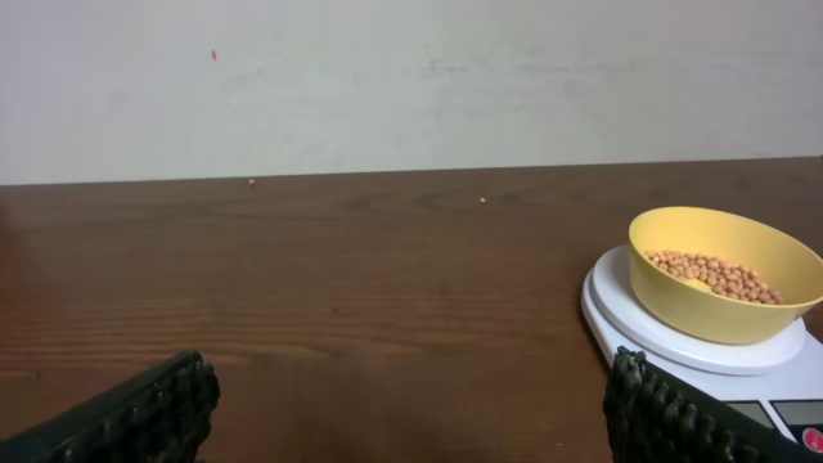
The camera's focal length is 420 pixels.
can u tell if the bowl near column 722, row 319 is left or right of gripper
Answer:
Right.
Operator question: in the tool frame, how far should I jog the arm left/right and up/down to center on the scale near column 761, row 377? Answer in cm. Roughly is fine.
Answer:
Right: 23cm, then down: 13cm.
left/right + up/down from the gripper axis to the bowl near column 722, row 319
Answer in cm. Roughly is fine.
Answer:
Right: 19cm, then down: 9cm.
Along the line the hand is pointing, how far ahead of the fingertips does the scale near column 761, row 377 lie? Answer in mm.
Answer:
130mm.
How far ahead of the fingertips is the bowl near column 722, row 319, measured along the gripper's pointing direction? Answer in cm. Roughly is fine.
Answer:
14cm.
